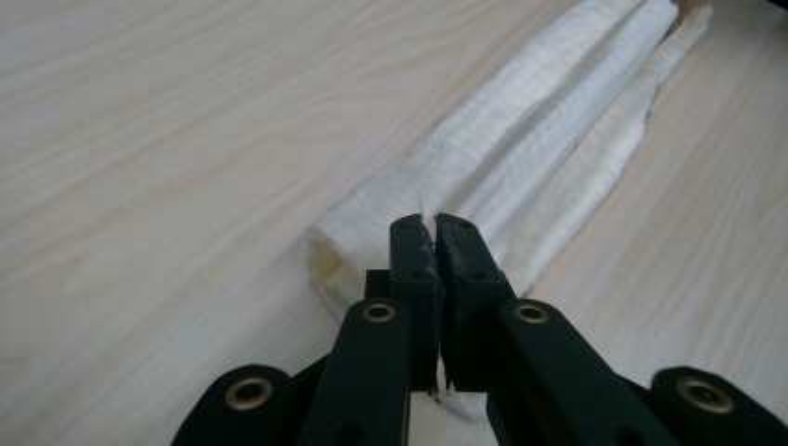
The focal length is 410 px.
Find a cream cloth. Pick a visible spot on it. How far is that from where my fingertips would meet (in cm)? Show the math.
Where the fingertips would meet: pixel (428, 250), depth: about 11.4 cm
Cream cloth: pixel (580, 82), depth: about 19.9 cm
Ahead = object depth - fingertip depth = 19.9 - 11.4 = 8.5 cm
Right of the fingertips: about 8.3 cm
Down from the fingertips: about -7.7 cm
Distance = sqrt(ahead^2 + right^2 + down^2) = sqrt(8.5^2 + 8.3^2 + (-7.7)^2) = 14.2 cm
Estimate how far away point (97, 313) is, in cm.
14.2
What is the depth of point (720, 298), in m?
0.167
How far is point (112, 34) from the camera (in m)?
0.211
